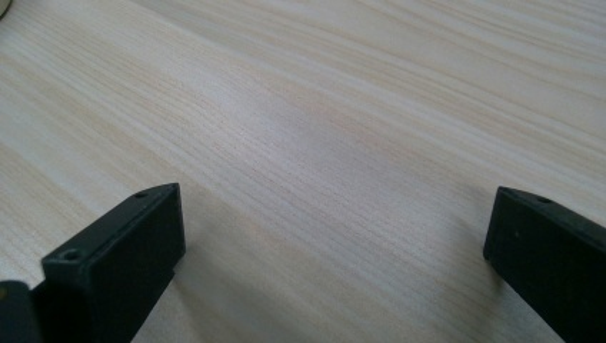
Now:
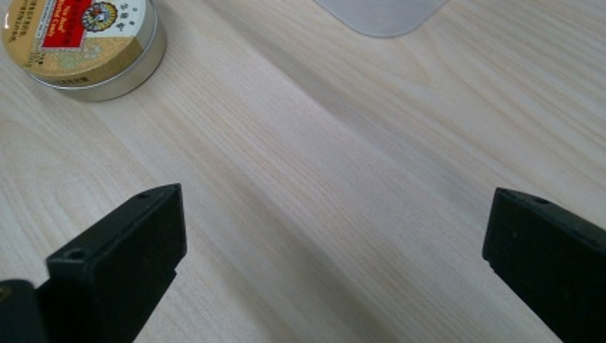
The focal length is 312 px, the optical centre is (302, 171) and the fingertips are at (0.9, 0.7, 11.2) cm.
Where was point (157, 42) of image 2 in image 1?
out of view
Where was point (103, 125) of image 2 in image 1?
out of view
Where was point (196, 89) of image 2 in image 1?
[46, 35]
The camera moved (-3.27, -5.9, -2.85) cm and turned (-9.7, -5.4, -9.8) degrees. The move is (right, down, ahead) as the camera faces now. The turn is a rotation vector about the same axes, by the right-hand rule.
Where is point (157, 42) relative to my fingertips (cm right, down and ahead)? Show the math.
Same point in image 1: out of view, so can't triangulate
Estimated depth ≈ 16.2 cm
Right of the camera = (x − centre x) × depth ÷ focal length = (157 − 302) × 16.2 ÷ 312 = -7.5 cm
Down from the camera = (y − centre y) × depth ÷ focal length = (42 − 171) × 16.2 ÷ 312 = -6.7 cm
From the fingertips = (right, down, depth) − fingertips = (-7.5, -6.7, 16.2) − (0.9, 0.7, 11.2) = (-8.4, -7.4, 5.0) cm
Between the fingers? no
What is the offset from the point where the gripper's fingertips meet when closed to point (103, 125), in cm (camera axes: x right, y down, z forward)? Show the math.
Same point in image 1: out of view, so can't triangulate
Estimated depth ≈ 15.9 cm
Right of the camera = (x − centre x) × depth ÷ focal length = (103 − 302) × 15.9 ÷ 312 = -10.1 cm
Down from the camera = (y − centre y) × depth ÷ focal length = (125 − 171) × 15.9 ÷ 312 = -2.3 cm
From the fingertips = (right, down, depth) − fingertips = (-10.1, -2.3, 15.9) − (0.9, 0.7, 11.2) = (-11.0, -3.0, 4.7) cm
Between the fingers? no
